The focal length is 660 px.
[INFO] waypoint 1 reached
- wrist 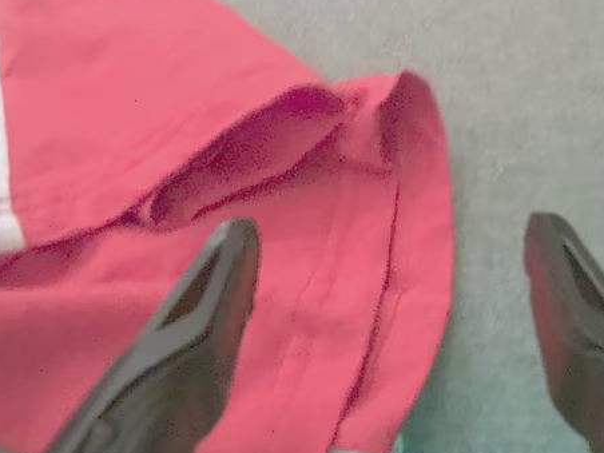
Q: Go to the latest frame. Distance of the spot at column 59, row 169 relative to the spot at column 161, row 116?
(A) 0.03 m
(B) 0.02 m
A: (A) 0.03 m
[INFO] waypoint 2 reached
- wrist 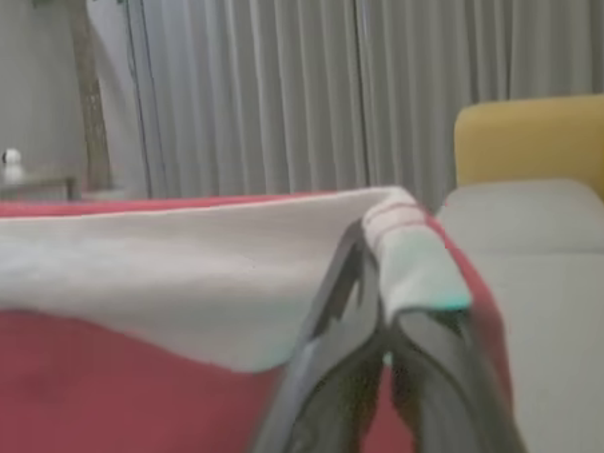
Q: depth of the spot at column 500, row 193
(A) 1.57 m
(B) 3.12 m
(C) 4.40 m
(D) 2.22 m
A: (D) 2.22 m
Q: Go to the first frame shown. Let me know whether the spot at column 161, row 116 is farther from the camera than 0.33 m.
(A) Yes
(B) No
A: (B) No
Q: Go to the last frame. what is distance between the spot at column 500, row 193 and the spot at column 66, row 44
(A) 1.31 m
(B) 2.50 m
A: (B) 2.50 m
